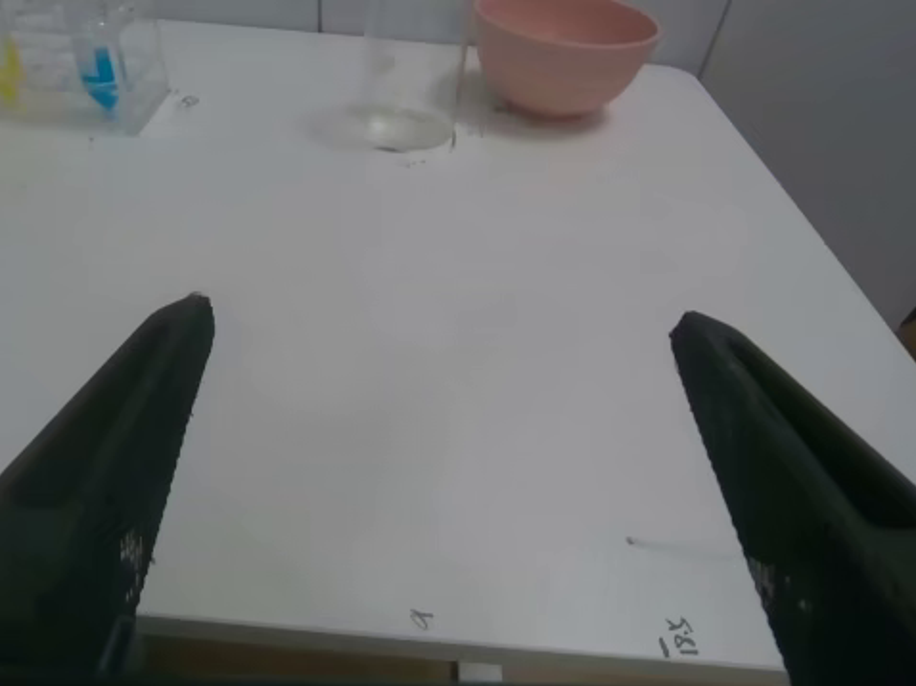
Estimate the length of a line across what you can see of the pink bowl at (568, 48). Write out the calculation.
Actual size ≈ 12.6 cm
Opposite edges: (480, 59), (646, 59)
Size in the image = 646 - 480 = 166 px
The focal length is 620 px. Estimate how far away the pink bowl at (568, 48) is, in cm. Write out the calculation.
Distance = focal length * actual size / size in the image = 620 * 12.6 / 166 = 47.1 cm
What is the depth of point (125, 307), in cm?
32.0
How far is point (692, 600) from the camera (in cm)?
22.6
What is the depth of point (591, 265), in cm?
37.3
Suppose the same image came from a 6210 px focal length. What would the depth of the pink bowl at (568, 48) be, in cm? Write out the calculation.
Distance = focal length * actual size / size in the image = 6210 * 12.6 / 166 = 471.4 cm
